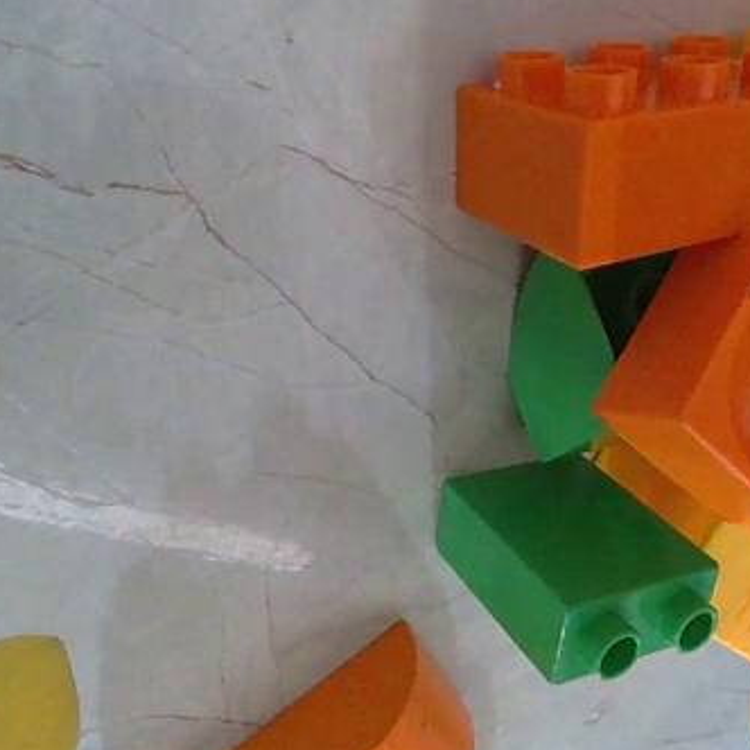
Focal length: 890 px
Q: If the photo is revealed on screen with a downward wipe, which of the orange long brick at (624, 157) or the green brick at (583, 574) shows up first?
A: the orange long brick
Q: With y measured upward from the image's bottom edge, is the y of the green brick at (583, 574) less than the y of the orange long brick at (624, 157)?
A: yes
